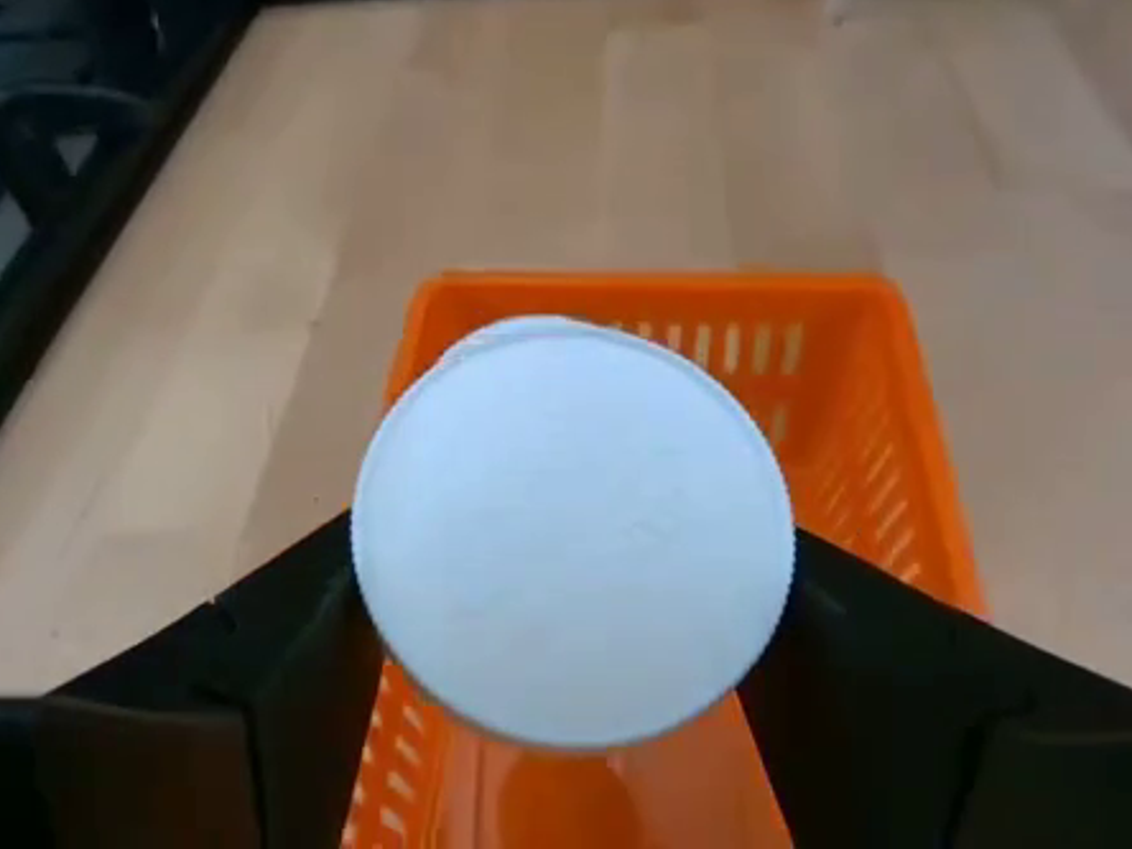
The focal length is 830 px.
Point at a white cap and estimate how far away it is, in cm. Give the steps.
Pixel: (577, 526)
Endpoints: (417, 383), (725, 691)
Apparent size = sqrt((725 - 417)^2 + (691 - 383)^2) = 436 px
Actual size ≈ 4.8 cm
Distance from the camera = focal length * actual size / apparent size = 830 * 4.8 / 436 = 9.1 cm
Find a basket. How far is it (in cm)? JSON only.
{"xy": [804, 340], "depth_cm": 19.6}
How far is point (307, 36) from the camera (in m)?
0.43
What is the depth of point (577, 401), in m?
0.10
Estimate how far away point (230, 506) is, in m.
0.24
